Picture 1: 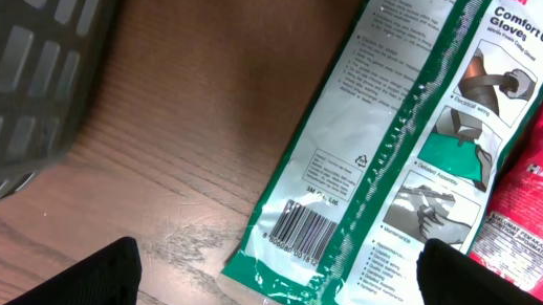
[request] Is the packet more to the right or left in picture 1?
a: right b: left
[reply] a: right
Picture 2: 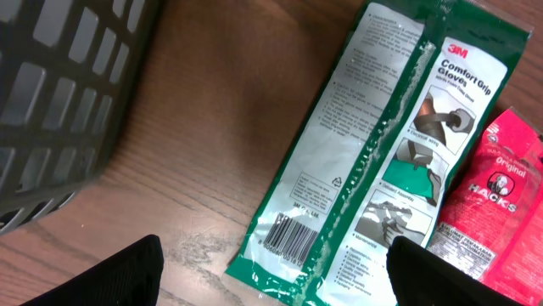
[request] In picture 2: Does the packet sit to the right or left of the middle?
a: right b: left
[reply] a: right
